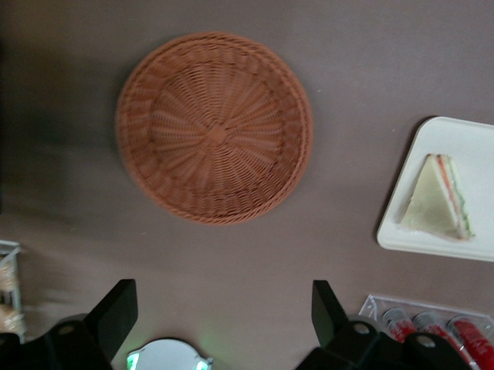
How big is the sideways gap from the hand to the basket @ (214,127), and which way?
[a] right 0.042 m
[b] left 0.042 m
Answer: [b]
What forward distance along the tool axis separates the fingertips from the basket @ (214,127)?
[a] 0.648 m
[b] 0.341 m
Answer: [b]
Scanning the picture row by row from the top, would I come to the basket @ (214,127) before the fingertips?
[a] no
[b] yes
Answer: [b]
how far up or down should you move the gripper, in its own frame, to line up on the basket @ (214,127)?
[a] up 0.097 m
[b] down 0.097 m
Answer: [a]
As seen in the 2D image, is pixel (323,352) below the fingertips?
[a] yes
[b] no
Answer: [a]
